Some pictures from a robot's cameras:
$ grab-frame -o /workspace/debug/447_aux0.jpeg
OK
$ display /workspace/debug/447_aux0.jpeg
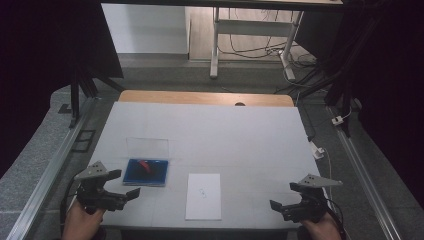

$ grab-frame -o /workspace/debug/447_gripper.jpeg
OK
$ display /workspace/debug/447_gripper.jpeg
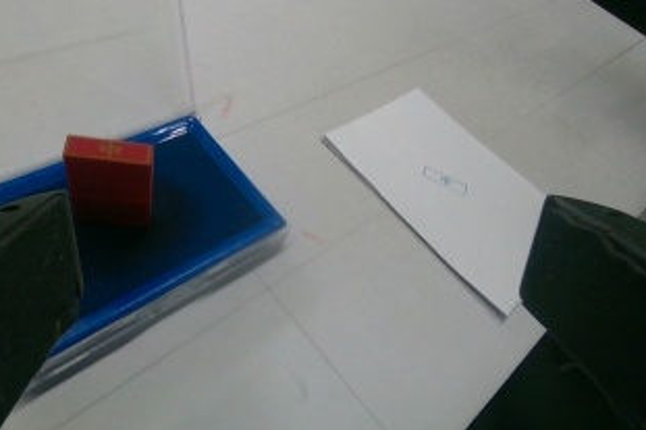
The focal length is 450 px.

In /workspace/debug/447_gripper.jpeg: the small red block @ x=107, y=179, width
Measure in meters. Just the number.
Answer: 0.033
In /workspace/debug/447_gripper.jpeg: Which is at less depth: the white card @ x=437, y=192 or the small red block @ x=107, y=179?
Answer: small red block
